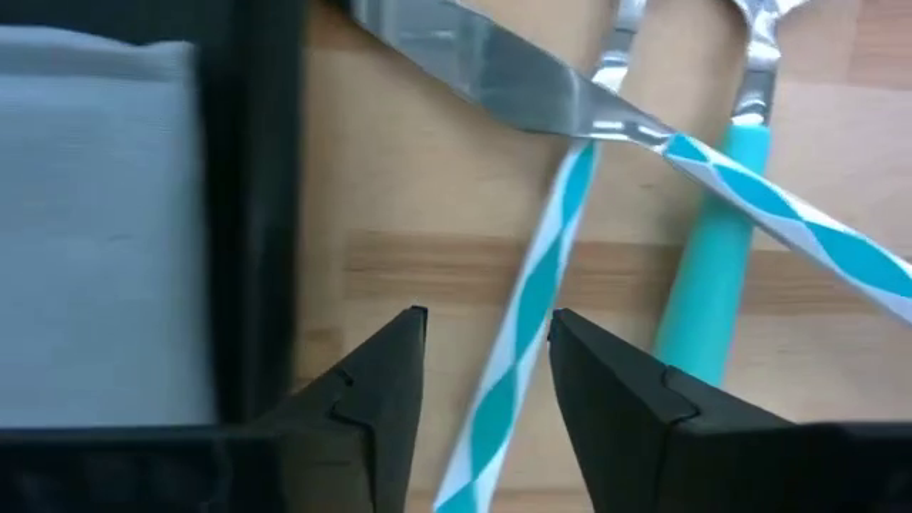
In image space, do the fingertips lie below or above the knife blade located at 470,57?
below
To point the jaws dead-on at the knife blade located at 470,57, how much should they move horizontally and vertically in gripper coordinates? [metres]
0.006 metres to the left; 0.061 metres up
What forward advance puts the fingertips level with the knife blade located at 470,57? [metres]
approx. 0.028 metres
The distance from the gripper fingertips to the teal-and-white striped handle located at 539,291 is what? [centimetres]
approx. 2.2 centimetres
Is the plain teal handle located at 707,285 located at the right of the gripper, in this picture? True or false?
true
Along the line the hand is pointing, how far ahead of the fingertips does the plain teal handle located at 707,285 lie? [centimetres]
approx. 0.6 centimetres
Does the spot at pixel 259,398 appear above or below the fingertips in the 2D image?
below
